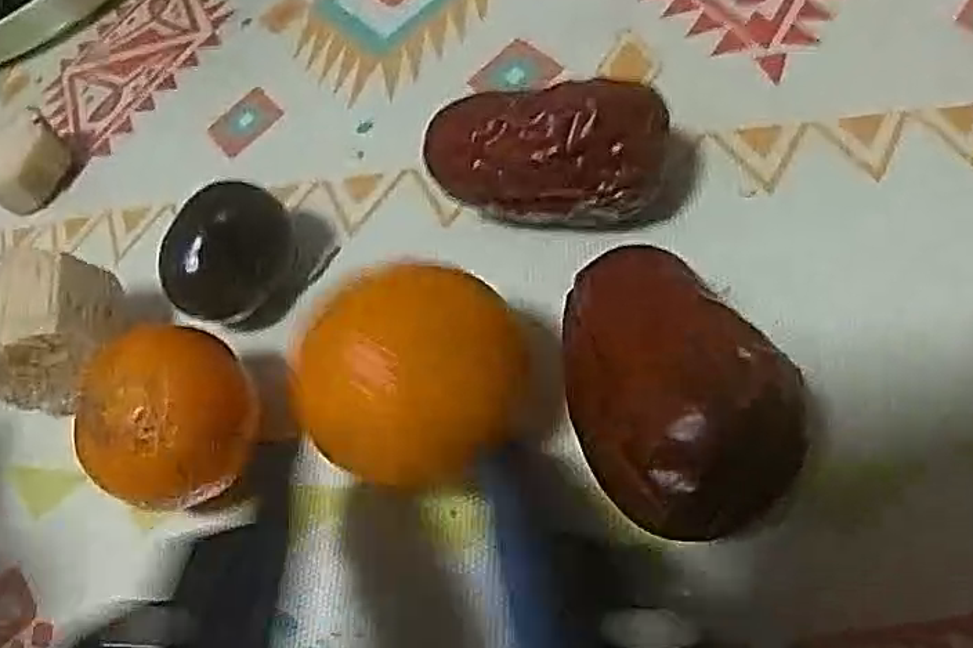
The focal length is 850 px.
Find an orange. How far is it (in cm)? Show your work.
Location: (408, 373)
Opposite edges: (324, 455), (497, 293)
Size in pixels = sqrt((497 - 324)^2 + (455 - 293)^2) = 237 px
Real size ≈ 3.3 cm
Distance = focal length * real size / size in pixels = 850 * 3.3 / 237 = 11.8 cm
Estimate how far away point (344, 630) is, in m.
0.124
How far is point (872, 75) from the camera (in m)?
0.149
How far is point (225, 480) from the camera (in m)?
0.136
